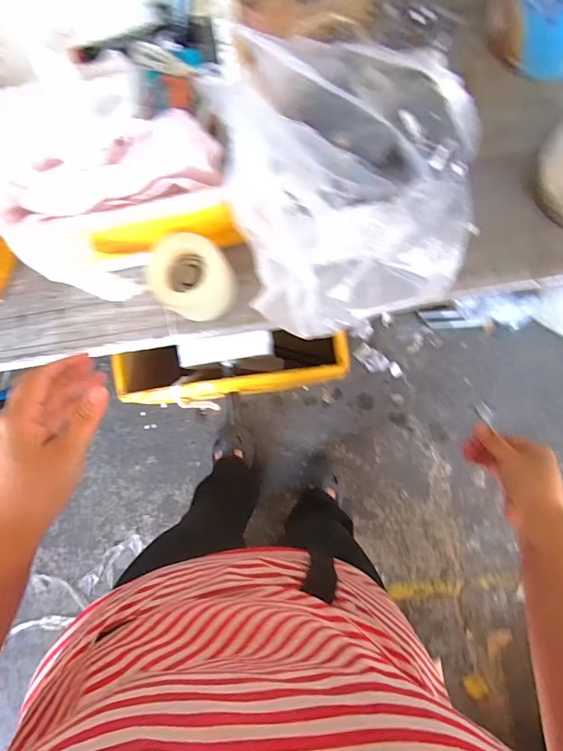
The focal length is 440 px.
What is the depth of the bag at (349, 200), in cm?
37.9
